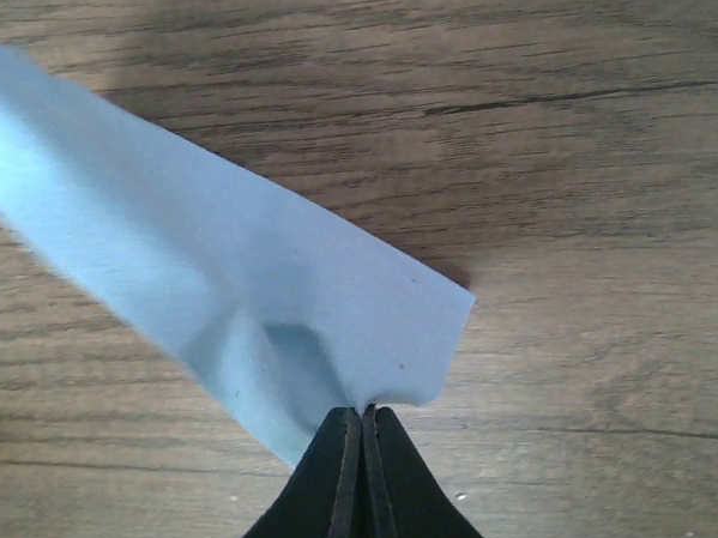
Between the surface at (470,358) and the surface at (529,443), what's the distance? 0.035 m.
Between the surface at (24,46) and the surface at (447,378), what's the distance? 0.179 m.
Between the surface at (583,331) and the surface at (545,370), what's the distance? 0.017 m.
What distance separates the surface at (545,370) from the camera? 0.150 m.
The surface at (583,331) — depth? 0.146 m.
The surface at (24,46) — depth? 0.153 m.
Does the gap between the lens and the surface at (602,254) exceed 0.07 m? Yep.
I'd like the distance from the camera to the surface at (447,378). 0.155 m.
